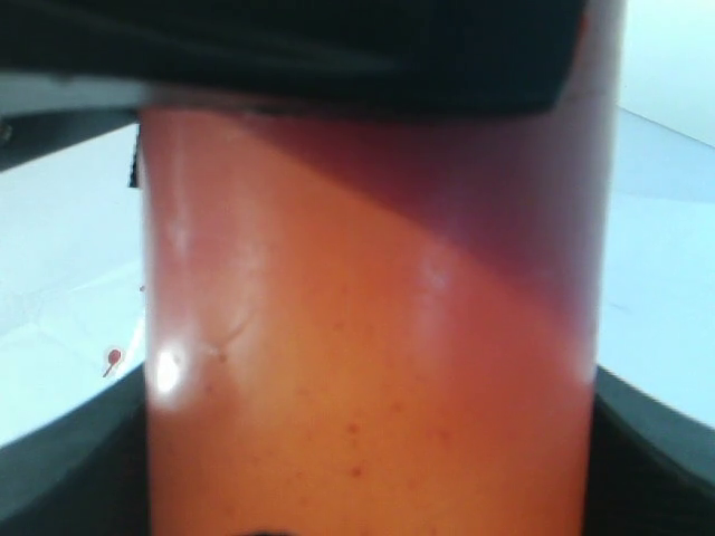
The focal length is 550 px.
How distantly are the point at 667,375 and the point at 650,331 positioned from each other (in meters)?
0.032

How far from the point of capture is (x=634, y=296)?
404mm

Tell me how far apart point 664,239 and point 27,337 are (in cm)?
53.5

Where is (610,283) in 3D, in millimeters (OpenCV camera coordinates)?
(188, 29, 409)

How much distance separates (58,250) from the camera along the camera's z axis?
0.508 metres

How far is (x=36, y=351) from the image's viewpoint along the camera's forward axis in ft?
1.614

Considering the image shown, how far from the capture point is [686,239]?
1.344 ft

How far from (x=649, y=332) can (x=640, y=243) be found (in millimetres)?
65

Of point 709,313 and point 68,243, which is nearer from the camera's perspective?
point 709,313

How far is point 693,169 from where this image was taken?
0.423m

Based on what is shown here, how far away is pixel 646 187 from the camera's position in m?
0.425

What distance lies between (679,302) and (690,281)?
17 millimetres

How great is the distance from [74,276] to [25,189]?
101mm

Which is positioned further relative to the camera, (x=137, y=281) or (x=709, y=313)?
(x=137, y=281)

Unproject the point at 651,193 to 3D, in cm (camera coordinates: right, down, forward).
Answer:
(22.5, -3.8, 42.2)

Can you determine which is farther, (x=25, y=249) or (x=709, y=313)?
(x=25, y=249)

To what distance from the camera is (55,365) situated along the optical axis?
48.7 centimetres

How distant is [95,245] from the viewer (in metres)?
0.506

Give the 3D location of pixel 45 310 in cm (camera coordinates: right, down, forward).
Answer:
(-27.9, 6.1, 49.9)

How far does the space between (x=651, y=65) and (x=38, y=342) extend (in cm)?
53.9

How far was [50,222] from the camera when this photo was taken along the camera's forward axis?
1.688 feet
